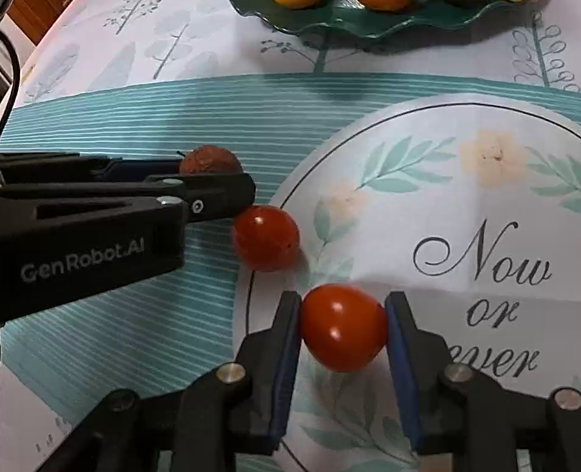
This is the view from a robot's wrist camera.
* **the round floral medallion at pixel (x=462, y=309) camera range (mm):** 130
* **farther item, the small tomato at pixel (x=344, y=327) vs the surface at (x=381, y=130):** surface at (x=381, y=130)
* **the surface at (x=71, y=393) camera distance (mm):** 176
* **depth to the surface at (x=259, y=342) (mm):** 99
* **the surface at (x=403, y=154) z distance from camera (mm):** 159
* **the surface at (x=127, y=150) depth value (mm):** 222
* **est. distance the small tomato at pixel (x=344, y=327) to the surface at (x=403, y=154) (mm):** 90
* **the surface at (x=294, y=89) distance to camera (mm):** 193
